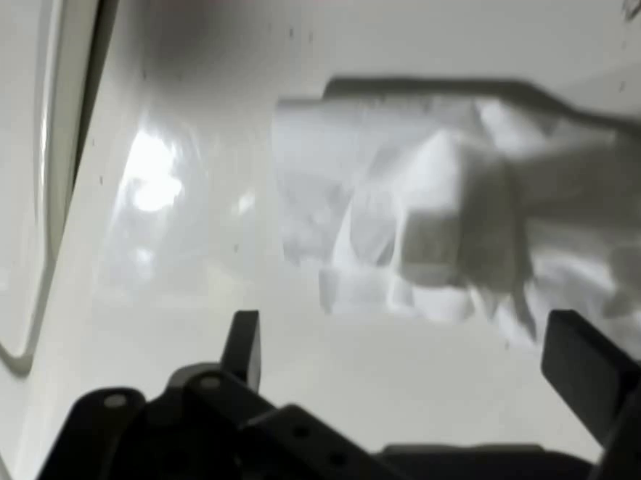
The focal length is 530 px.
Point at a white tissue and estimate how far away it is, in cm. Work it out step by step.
Location: (473, 205)
Edge pixels: (497, 326), (535, 111)
Apparent span = √((535 - 497)² + (326 - 111)²) = 218 px
Physical span ≈ 8.2 cm
Depth = focal length × physical span / apparent span = 530 × 8.2 / 218 = 19.9 cm
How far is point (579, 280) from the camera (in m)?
0.20
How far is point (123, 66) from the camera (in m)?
0.21
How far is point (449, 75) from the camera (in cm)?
17.9
